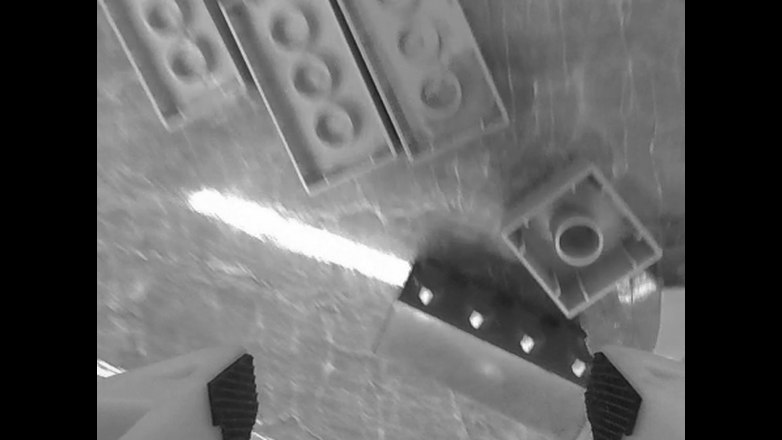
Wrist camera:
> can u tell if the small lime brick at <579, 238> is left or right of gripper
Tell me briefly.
Looks like right.
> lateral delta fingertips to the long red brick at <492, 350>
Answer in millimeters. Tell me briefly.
20 mm right, approximately.
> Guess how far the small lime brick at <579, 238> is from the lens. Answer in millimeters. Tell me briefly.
Somewhere near 146 mm.
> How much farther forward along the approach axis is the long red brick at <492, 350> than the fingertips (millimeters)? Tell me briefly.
38 mm.
